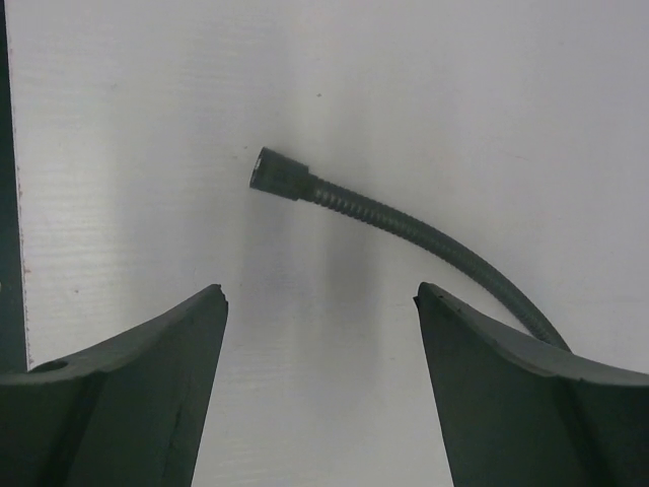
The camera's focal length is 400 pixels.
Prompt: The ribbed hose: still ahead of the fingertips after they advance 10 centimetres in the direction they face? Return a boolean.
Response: false

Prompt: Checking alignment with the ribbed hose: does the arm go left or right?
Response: left

